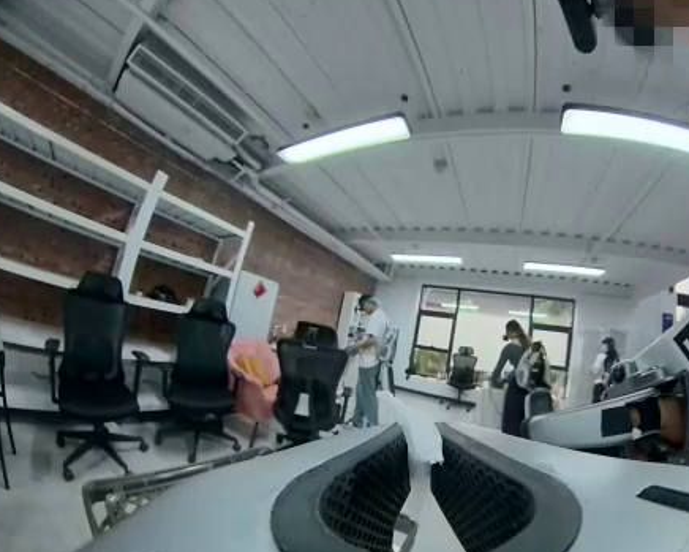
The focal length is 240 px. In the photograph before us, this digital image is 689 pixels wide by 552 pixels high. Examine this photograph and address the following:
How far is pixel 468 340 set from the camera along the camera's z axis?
4536mm

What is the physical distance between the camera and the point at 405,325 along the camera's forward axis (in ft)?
17.39

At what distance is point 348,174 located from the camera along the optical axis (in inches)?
111.58

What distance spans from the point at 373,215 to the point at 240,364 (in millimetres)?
2664

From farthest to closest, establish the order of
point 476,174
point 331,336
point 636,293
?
point 636,293 > point 476,174 > point 331,336

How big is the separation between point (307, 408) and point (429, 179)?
2489 mm

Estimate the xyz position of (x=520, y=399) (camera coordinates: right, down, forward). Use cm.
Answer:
(142.9, 103.2, 146.6)

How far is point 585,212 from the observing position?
1.82 metres

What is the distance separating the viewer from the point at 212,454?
1.51 m

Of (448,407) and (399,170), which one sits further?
(448,407)

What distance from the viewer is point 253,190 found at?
298.1 centimetres

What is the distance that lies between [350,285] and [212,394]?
3.62 metres

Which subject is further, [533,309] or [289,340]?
[533,309]

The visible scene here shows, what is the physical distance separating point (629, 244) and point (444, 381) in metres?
4.18

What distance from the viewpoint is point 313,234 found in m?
3.92

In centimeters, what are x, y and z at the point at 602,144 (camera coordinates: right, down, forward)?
(191.7, -117.6, 109.8)

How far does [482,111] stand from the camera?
4.780 feet

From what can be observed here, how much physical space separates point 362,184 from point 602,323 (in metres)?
5.13

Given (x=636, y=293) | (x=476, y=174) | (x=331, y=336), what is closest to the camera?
(x=331, y=336)

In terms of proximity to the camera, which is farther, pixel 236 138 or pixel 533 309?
pixel 533 309

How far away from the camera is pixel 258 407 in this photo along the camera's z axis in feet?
6.26

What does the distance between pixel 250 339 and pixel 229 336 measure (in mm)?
445

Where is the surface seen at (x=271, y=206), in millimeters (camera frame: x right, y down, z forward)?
(-987, -919, 3256)
